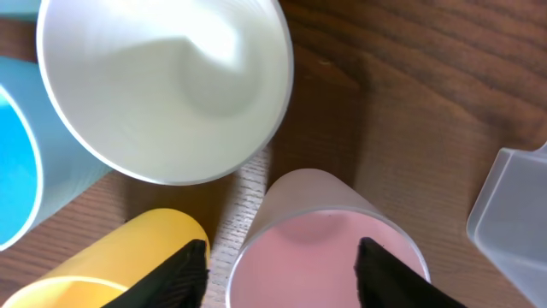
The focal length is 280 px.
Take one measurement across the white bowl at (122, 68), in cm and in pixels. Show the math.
Real size ~ 7.5 cm
Opposite edges: (48, 92), (290, 92)
Size in the image = 290 - 48 = 242 px
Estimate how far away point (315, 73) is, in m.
0.167
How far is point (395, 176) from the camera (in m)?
0.180
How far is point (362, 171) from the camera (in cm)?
18.0
